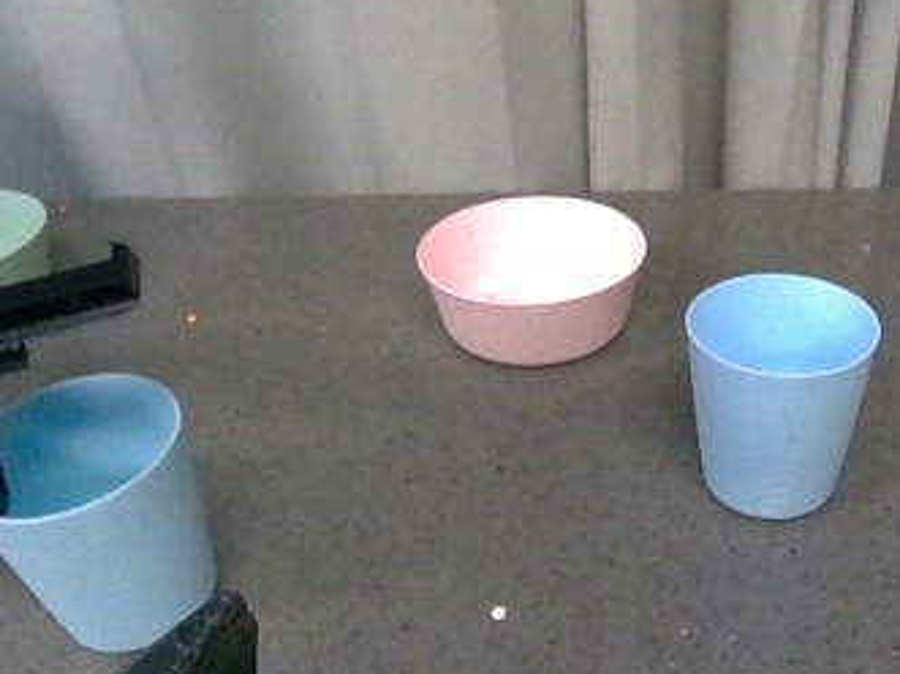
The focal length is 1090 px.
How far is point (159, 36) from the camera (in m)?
0.689
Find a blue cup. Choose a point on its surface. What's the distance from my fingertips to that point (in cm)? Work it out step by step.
Where the fingertips would meet: pixel (694, 617), depth ≈ 10.0 cm
Blue cup: pixel (781, 346), depth ≈ 47.8 cm
Forward = object depth - fingertip depth = 47.8 - 10.0 = 37.8 cm
Right of the fingertips ≈ 6.8 cm
Down from the fingertips ≈ -3.5 cm
Straight-line distance = sqrt(forward^2 + right^2 + down^2) = sqrt(37.8^2 + 6.8^2 + (-3.5)^2) = 38.6 cm
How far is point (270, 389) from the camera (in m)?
0.546
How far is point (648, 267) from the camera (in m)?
0.648
